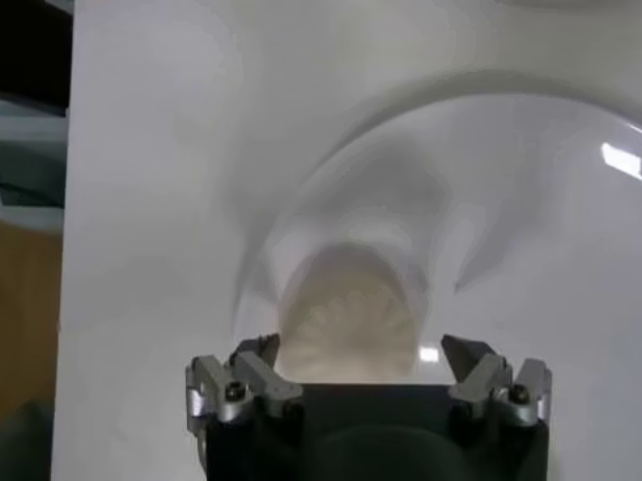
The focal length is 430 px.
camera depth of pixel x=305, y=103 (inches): 10.7
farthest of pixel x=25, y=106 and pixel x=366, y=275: pixel x=25, y=106
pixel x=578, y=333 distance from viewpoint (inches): 10.0
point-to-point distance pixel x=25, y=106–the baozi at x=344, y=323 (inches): 30.5
